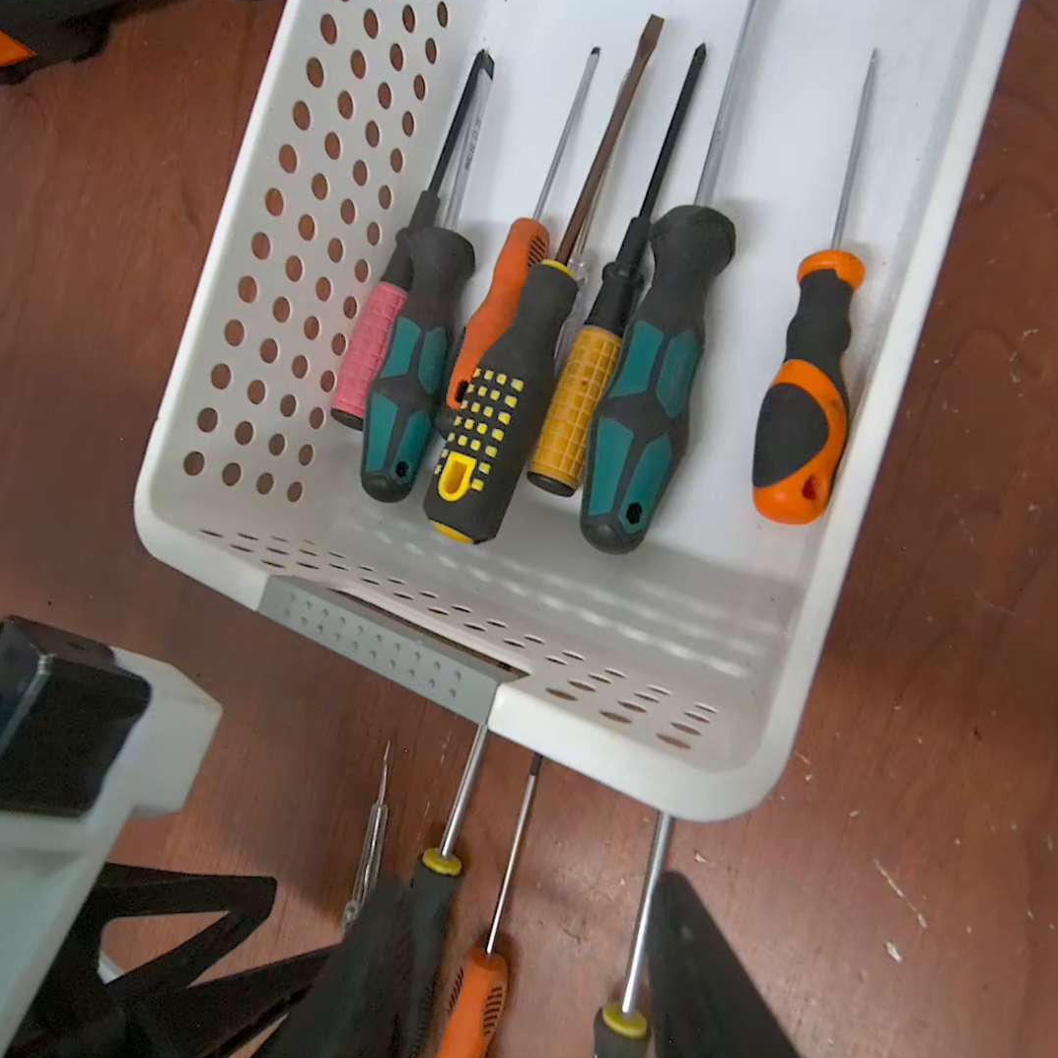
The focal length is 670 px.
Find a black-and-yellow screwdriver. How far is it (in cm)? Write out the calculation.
Pixel: (511, 385)
Opposite edges: (450, 537), (663, 23)
Size in pixels = sqrt((663 - 450)**2 + (537 - 23)**2) = 556 px
True size ~ 19.8 cm
Depth = focal length * true size / size in pixels = 670 * 19.8 / 556 = 23.9 cm
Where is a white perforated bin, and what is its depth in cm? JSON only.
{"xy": [662, 648], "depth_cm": 22.9}
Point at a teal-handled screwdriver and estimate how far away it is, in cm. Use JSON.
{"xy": [642, 417], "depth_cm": 20.8}
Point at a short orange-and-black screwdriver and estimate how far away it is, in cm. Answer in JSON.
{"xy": [807, 401], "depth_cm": 19.6}
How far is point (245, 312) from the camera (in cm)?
23.4
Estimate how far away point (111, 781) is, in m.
0.160
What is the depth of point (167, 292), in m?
0.359
